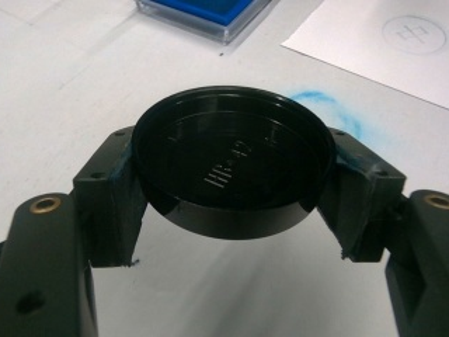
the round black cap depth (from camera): 9.2 centimetres
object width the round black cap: 5.4 centimetres
